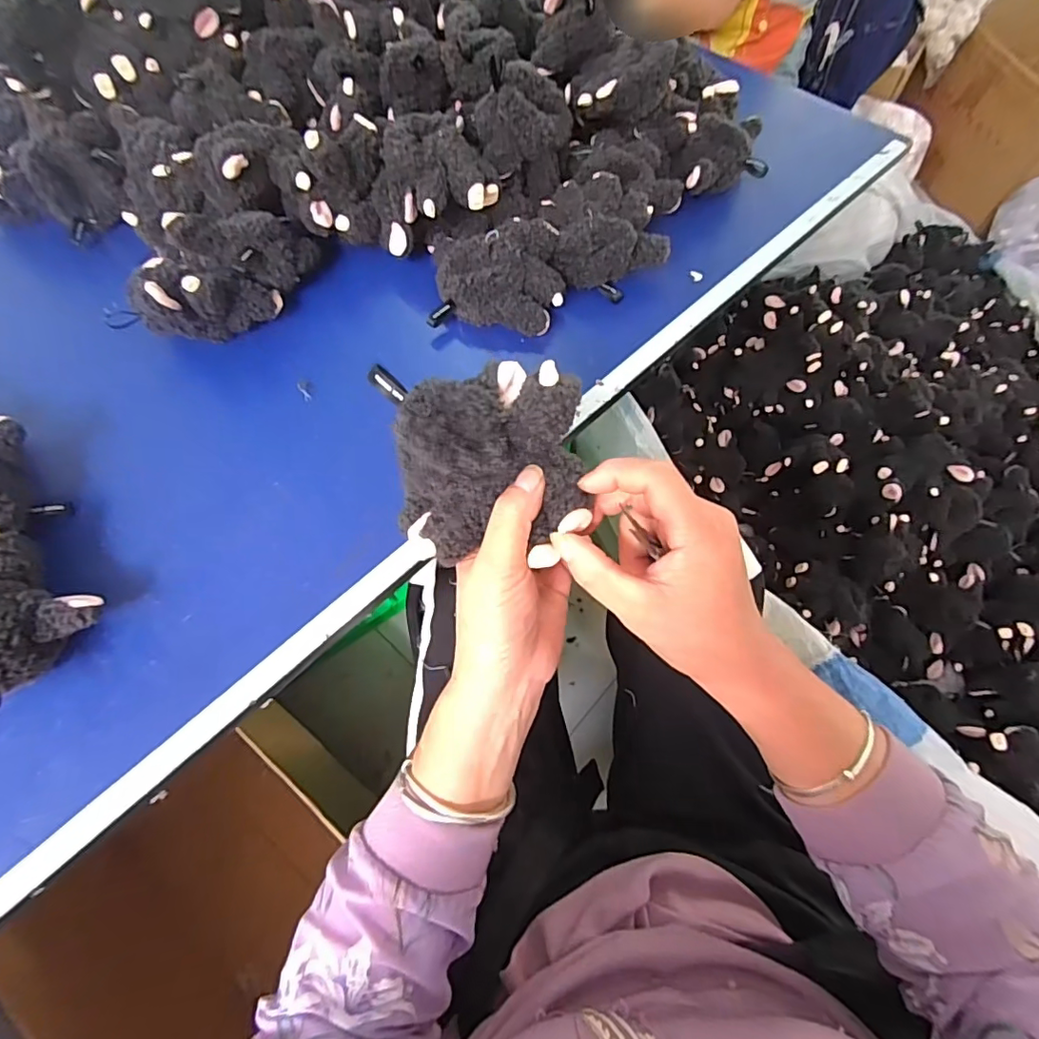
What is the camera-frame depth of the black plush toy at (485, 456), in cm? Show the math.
Edge pixels: (542, 363), (540, 568)
Real size across the view ~ 11.3 cm
Size in pixels = sqrt((542 - 540)**2 + (568 - 363)**2) = 205 px
Focal length ~ 540 px
Depth = focal length * real size / size in pixels = 540 * 11.3 / 205 = 29.8 cm
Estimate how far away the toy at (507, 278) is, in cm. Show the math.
Edge pixels: (436, 282), (566, 282)
Real size across the view ~ 12.5 cm
Size in pixels = 566 - 436 = 130 px
Depth = focal length * real size / size in pixels = 540 * 12.5 / 130 = 51.9 cm
